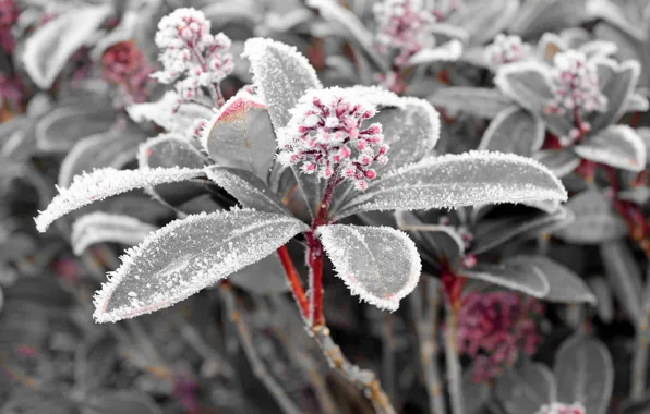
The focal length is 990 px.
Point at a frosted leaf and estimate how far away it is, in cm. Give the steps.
Pixel: (459, 184)
Endpoints: (344, 206), (553, 175)
Apparent size = √((553 - 344)² + (206 - 175)²) = 211 px
Physical size ≈ 7.8 cm
Depth = focal length × physical size / apparent size = 990 × 7.8 / 211 = 36.6 cm
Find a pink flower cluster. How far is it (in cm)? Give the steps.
Pixel: (333, 137)
Endpoints: (290, 120), (387, 160)
Apparent size = √((387 - 290)² + (160 - 120)²) = 105 px
Physical size ≈ 3.5 cm
Depth = focal length × physical size / apparent size = 990 × 3.5 / 105 = 33.0 cm
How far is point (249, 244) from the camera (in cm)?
33.8
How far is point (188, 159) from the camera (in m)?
0.397
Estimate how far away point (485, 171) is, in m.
0.369
